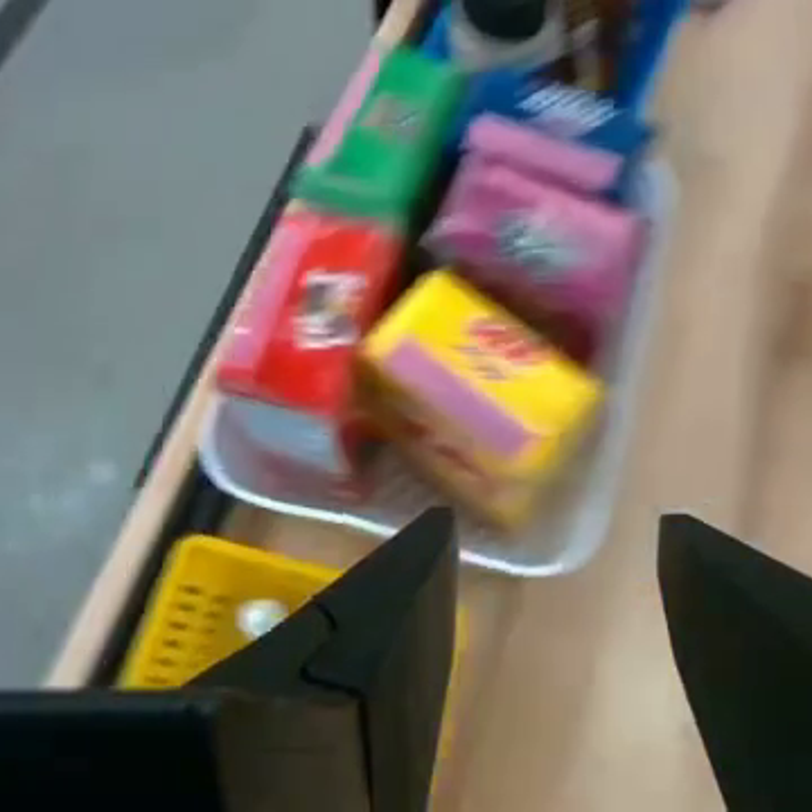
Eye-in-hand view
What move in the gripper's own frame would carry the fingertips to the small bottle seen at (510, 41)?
3 mm to the left, then 100 mm up, then 263 mm forward
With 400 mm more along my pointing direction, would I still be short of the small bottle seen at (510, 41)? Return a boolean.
false
